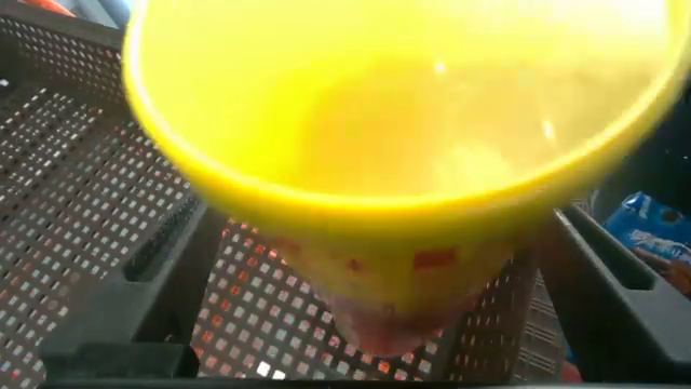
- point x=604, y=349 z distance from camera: 8.0 cm
